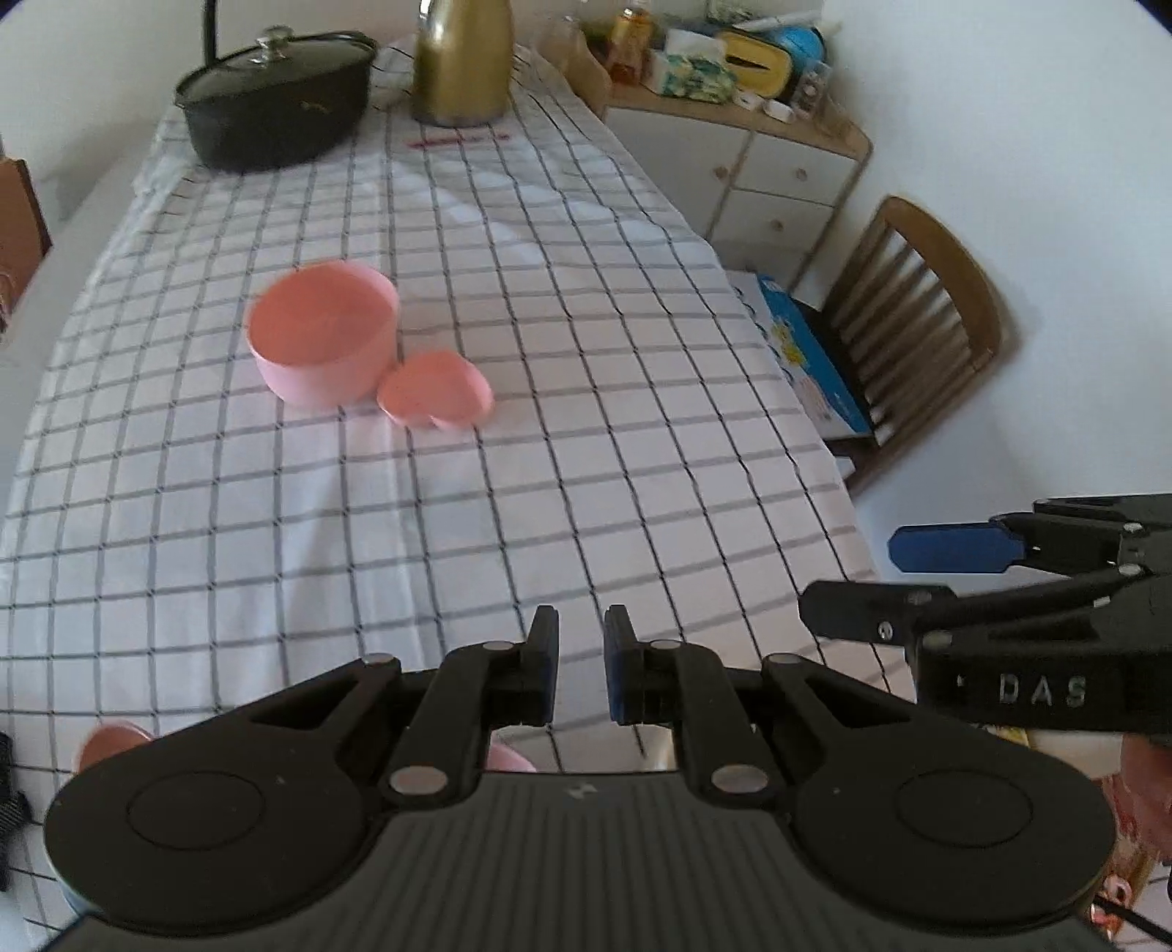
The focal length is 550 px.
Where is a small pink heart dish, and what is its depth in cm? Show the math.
Pixel: (435, 399)
Endpoints: (377, 389), (491, 389)
Size in pixels = 491 - 377 = 114 px
Physical size: about 7.9 cm
Distance = focal length * physical size / size in pixels = 550 * 7.9 / 114 = 38.1 cm
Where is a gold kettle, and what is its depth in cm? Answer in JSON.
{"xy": [461, 58], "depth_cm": 53.8}
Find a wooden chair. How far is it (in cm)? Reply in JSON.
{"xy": [923, 329], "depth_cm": 85.1}
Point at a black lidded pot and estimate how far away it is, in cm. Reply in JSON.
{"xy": [274, 96], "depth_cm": 41.3}
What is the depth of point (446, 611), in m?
0.308
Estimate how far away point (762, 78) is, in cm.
82.7
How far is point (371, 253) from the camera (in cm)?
45.3
